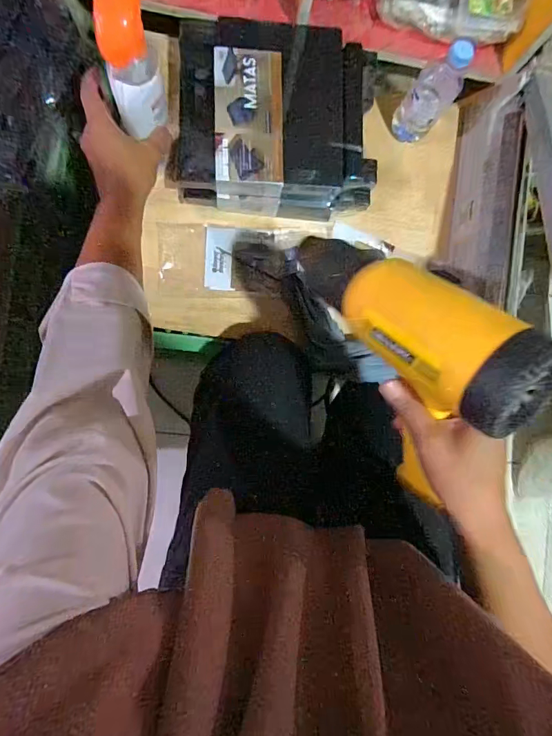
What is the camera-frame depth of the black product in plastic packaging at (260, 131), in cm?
53.5
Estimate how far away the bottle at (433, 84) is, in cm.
53.2
